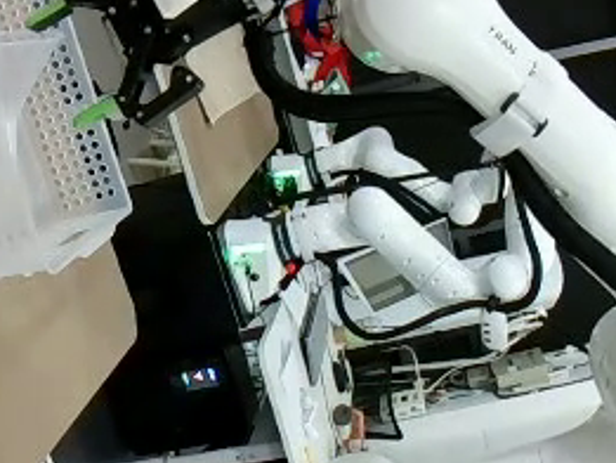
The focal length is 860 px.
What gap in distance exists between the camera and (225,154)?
2050mm

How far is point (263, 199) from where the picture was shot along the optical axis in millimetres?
2356

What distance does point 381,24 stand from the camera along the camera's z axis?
0.594 metres

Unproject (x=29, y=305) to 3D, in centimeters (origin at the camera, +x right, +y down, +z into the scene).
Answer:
(-24.0, 6.2, 70.7)

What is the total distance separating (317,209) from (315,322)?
1.947ft

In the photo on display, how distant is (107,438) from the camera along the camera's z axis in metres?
2.800

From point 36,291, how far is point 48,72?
208 millimetres

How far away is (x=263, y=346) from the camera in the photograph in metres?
1.924

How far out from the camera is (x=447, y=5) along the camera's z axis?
582mm

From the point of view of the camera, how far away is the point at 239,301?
195.7 centimetres

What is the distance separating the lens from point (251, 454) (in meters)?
1.978

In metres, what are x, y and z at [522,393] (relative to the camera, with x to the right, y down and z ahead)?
(1.199, 0.880, 4.582)

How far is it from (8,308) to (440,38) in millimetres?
399

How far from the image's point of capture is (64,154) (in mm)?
785

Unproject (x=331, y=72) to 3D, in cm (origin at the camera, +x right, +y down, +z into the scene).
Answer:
(11.9, -77.9, 412.8)
